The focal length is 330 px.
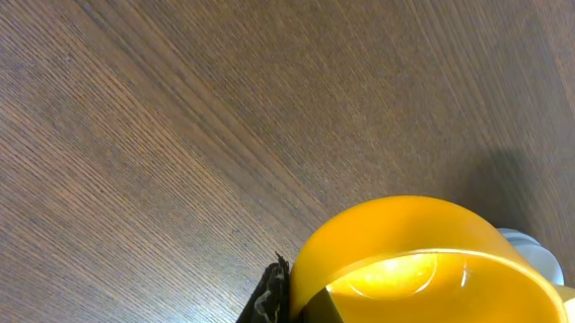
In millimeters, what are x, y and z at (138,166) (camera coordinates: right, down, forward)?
(-86, 3, 193)

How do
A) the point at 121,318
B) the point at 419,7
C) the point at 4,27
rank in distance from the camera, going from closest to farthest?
the point at 4,27, the point at 121,318, the point at 419,7

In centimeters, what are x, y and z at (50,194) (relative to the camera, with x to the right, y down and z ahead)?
(-12.9, 1.8, 18.2)

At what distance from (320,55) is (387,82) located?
0.056 metres

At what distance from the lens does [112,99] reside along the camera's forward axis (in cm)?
18.2

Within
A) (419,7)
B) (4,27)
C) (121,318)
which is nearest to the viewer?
(4,27)

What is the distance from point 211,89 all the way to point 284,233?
0.109m

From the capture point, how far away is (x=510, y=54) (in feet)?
0.875

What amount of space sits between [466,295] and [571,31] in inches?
12.40

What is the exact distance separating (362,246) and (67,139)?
0.569ft

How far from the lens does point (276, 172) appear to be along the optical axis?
0.221 meters

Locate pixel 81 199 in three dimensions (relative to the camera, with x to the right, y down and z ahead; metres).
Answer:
(-0.115, 0.022, 0.187)

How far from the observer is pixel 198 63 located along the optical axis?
0.192m

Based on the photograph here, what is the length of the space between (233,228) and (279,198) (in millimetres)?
36

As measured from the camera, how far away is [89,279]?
0.197 meters

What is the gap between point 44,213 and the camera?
0.183 m

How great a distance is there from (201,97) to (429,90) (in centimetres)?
16.8

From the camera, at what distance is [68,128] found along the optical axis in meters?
0.178

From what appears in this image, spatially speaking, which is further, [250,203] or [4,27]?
[250,203]

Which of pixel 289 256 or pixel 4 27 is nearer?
pixel 4 27

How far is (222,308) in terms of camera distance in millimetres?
228

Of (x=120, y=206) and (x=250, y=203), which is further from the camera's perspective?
(x=250, y=203)

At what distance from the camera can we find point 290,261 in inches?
9.38
